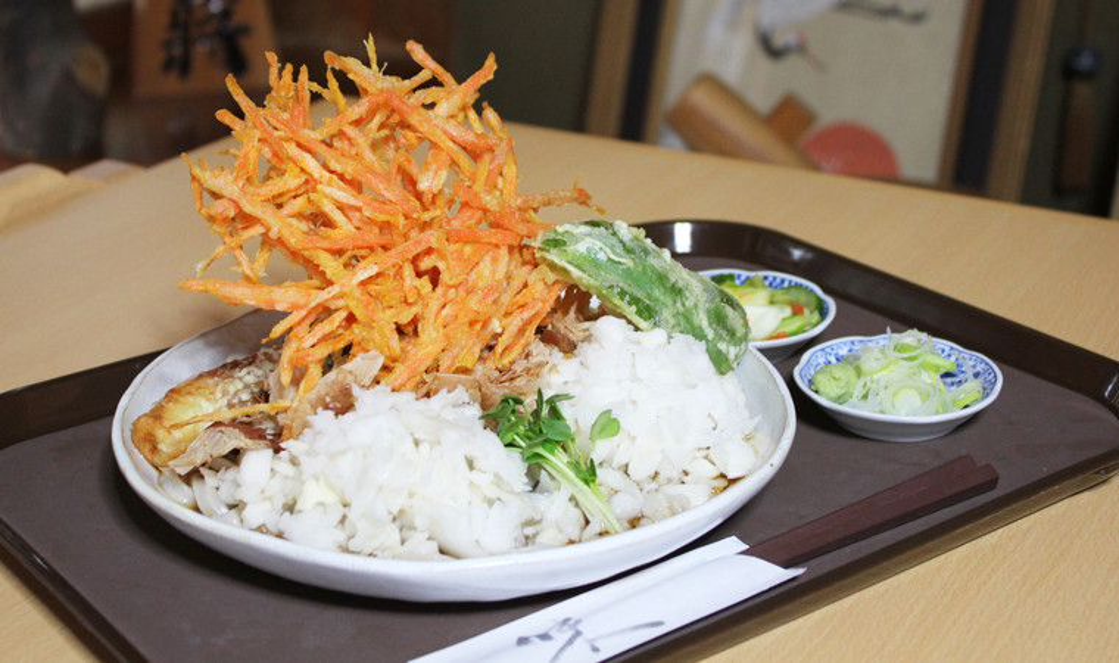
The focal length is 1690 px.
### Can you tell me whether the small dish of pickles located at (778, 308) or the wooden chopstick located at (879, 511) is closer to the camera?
Out of the small dish of pickles located at (778, 308) and the wooden chopstick located at (879, 511), closest to the camera is the wooden chopstick.

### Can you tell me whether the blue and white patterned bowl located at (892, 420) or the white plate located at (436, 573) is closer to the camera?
Out of the blue and white patterned bowl located at (892, 420) and the white plate located at (436, 573), closest to the camera is the white plate.

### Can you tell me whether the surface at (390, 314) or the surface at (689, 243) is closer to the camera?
Out of the surface at (390, 314) and the surface at (689, 243), closest to the camera is the surface at (390, 314).

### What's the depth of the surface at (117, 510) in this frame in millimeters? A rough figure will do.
Judging by eye, the surface at (117, 510) is 633 millimetres from the camera.

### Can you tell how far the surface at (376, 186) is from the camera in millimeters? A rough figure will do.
In camera coordinates, the surface at (376, 186) has a depth of 641 millimetres.

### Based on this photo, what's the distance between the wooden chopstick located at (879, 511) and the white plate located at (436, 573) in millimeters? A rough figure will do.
Going straight from the wooden chopstick located at (879, 511) to the white plate located at (436, 573) covers 169 millimetres.

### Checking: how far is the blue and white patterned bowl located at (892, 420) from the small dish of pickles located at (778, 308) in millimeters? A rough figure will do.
The direct distance between the blue and white patterned bowl located at (892, 420) and the small dish of pickles located at (778, 308) works out to 108 millimetres.

